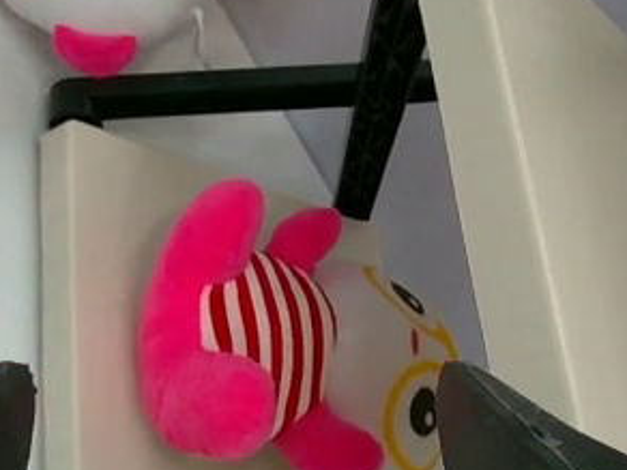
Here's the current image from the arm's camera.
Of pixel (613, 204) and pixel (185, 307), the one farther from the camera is pixel (185, 307).
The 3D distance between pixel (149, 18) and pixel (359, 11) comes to 20 centimeters.
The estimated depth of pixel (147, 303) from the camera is 36 centimeters.
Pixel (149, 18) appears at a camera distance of 38 centimeters.
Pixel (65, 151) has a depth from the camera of 38 centimeters.
